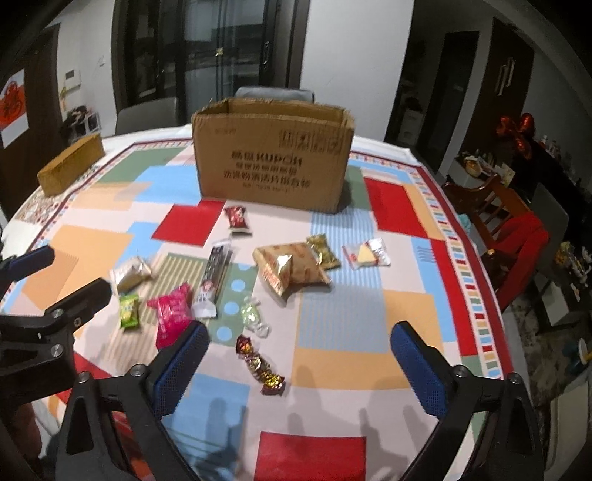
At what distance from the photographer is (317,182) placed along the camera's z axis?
12.48 inches

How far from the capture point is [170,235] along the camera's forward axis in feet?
0.993

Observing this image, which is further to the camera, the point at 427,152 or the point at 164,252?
the point at 427,152

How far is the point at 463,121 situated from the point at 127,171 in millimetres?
2839

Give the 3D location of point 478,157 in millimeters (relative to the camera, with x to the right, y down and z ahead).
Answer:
(1820, -986, 1632)

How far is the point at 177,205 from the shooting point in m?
0.349

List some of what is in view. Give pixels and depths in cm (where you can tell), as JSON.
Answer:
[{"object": "small red pack", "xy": [236, 218], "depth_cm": 31.3}, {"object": "gold bag", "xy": [290, 268], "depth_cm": 24.3}, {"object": "open cardboard box", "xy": [272, 159], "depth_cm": 29.7}, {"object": "long dark bar", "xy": [216, 272], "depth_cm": 25.1}, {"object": "green pack", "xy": [129, 311], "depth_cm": 20.1}, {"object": "woven brown box", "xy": [71, 162]}]

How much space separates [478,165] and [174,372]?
2.497m

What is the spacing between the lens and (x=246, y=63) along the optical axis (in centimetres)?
108.8

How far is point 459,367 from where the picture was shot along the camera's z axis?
0.210ft

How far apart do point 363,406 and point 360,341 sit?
0.072m

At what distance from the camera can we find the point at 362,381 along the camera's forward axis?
197 millimetres

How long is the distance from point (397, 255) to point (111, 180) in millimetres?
656

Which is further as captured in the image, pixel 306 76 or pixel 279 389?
pixel 306 76

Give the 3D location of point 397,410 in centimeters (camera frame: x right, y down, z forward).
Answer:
(9.8, 15.5, 17.3)

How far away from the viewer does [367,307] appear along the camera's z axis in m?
0.256

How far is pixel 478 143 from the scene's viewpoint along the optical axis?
166.5 centimetres

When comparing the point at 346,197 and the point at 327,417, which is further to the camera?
the point at 346,197
